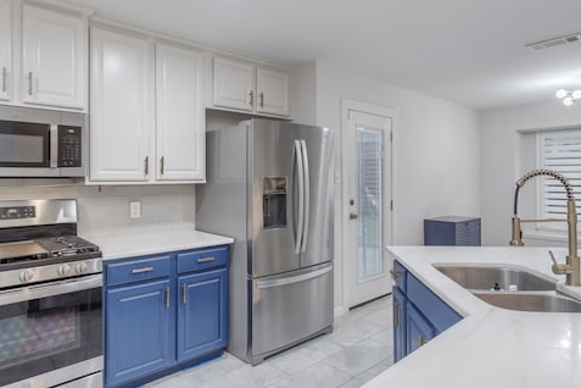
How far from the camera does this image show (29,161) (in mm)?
2160

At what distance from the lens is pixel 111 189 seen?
2814 mm

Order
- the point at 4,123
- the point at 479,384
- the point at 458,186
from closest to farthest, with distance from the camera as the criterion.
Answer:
1. the point at 479,384
2. the point at 4,123
3. the point at 458,186

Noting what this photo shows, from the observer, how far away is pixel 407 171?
4663mm

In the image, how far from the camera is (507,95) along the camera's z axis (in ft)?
16.6

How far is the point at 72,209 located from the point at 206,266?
0.99 meters

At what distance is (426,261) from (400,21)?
1.65 meters

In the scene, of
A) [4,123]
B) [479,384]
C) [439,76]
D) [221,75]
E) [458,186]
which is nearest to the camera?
[479,384]

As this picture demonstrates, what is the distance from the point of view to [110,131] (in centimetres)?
249

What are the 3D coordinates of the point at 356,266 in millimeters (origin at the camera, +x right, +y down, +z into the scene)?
(662, 730, 3991)

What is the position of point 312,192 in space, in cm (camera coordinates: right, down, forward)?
(17, -2, 310)

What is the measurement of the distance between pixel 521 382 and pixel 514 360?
0.12 m

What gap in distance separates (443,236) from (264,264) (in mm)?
2798

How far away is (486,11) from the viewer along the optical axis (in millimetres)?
2501

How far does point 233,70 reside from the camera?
10.5ft

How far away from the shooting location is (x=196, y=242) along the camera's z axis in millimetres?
2724

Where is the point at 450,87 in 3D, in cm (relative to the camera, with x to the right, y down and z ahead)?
(190, -128, 461)

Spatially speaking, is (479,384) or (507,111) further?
(507,111)

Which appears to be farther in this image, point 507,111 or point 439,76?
point 507,111

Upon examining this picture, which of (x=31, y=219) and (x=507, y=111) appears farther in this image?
(x=507, y=111)

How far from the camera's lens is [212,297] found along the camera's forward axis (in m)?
2.81

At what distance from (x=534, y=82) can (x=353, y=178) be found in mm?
2413

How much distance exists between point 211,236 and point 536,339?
228cm
